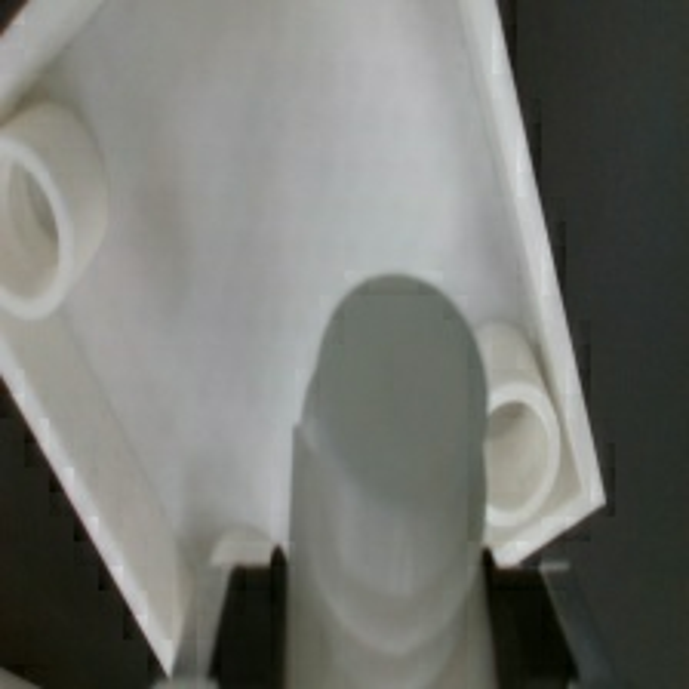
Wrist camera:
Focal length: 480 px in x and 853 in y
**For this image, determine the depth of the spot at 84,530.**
Around 8.3 inches.

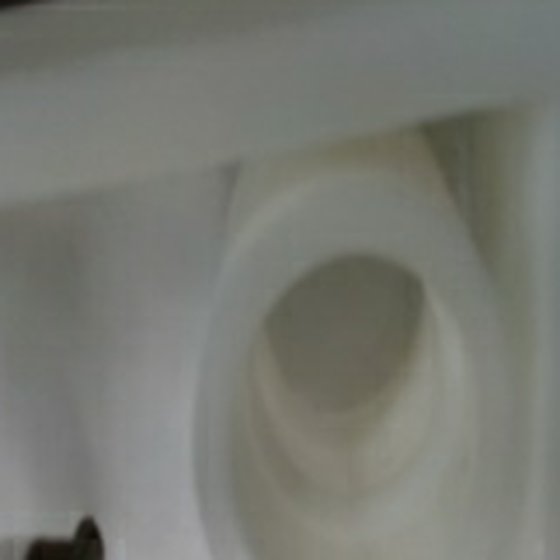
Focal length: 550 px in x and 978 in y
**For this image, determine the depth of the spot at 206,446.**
Around 2.2 inches.

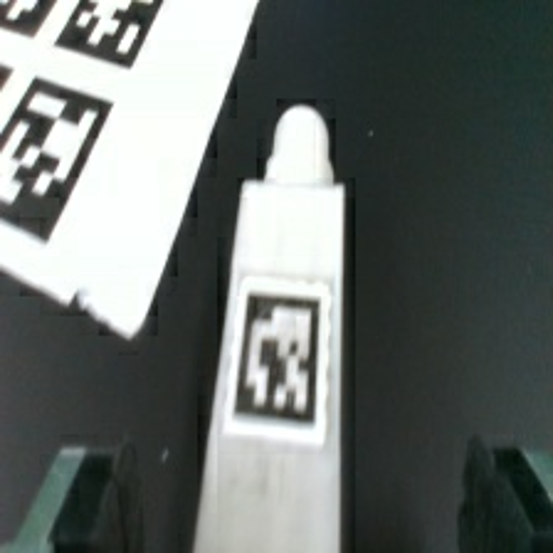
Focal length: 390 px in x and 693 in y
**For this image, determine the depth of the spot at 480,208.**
Around 5.8 inches.

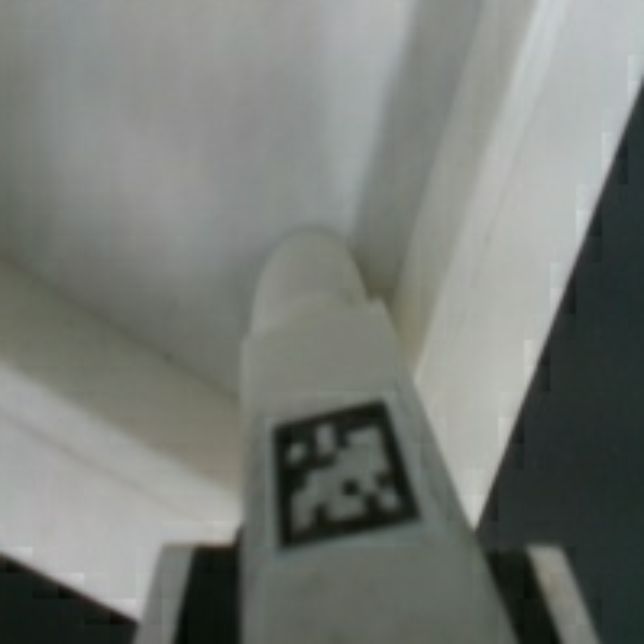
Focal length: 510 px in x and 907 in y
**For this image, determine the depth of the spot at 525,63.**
Around 4.1 inches.

